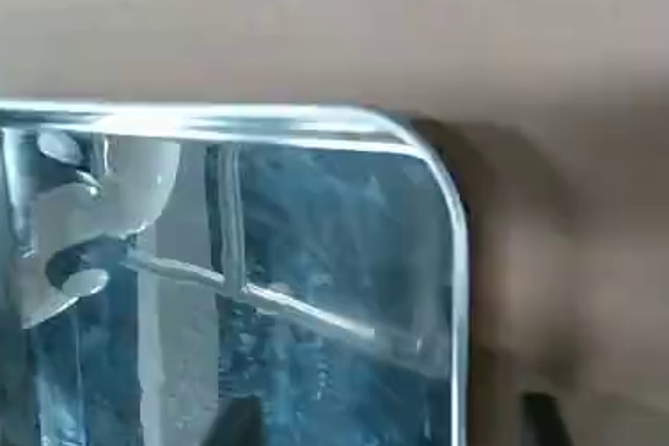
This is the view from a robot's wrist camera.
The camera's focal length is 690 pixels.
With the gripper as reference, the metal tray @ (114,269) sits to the left.
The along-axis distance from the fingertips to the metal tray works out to 3.4 inches.
